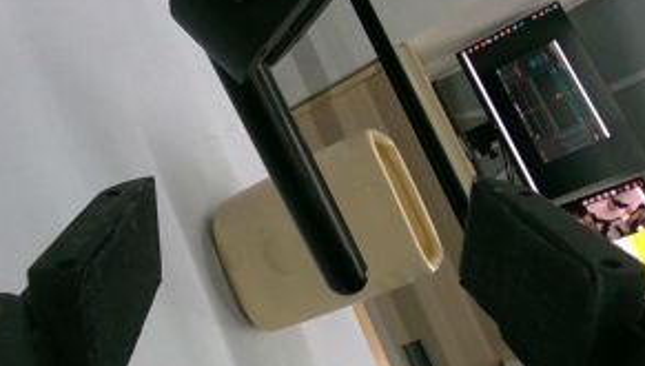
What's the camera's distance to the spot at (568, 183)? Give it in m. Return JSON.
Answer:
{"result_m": 1.69}
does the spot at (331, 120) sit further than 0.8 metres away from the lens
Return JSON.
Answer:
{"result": true}
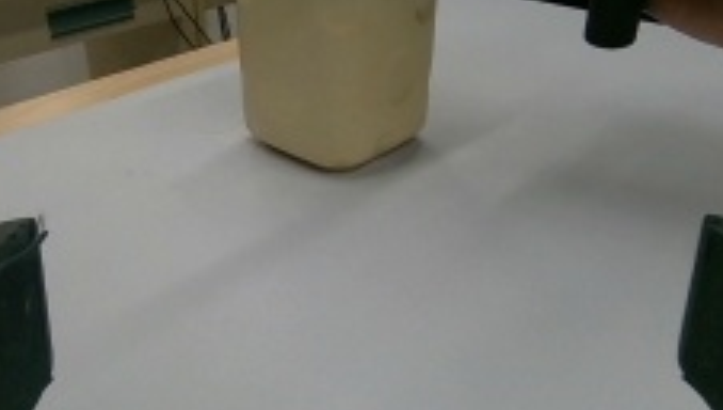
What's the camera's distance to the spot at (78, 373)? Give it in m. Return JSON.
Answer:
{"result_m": 0.23}
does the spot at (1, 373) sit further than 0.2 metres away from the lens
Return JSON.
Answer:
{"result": false}
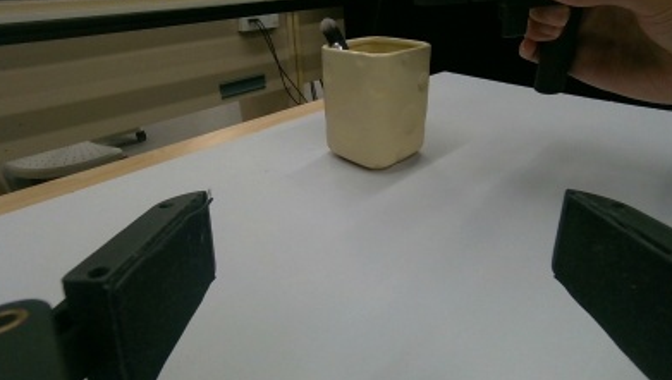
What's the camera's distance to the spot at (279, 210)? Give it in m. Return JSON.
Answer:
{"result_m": 0.31}
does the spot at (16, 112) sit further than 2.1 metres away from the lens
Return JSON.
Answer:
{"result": false}
